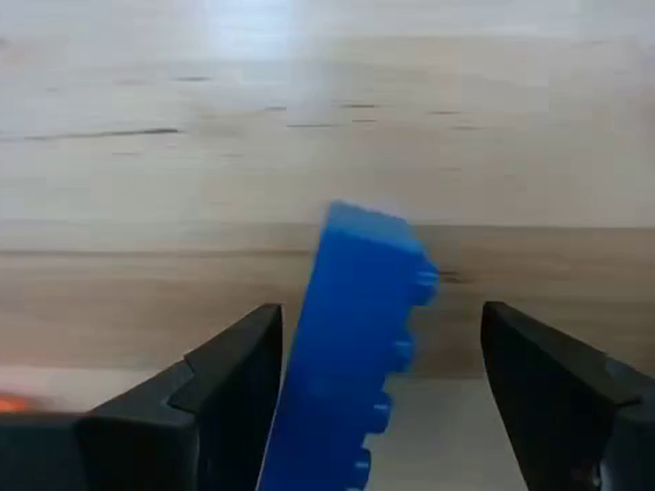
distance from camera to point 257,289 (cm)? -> 12.0 cm
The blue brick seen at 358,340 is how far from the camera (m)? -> 0.087 m
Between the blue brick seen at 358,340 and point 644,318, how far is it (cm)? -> 8.1 cm
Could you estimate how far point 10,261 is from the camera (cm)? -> 12.4 cm
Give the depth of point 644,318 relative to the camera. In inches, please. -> 4.4 in
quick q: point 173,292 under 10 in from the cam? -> yep
